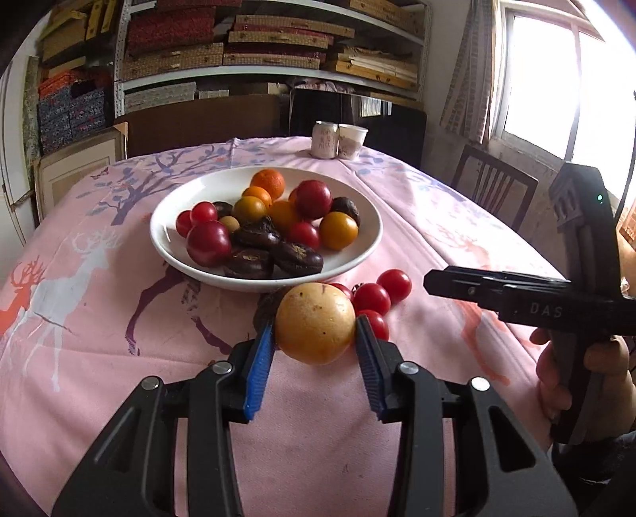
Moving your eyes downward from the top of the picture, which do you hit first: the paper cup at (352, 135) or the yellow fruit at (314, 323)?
the paper cup
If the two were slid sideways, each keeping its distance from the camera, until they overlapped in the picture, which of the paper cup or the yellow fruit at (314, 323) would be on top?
the yellow fruit
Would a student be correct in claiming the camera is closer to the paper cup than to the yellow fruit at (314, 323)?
no
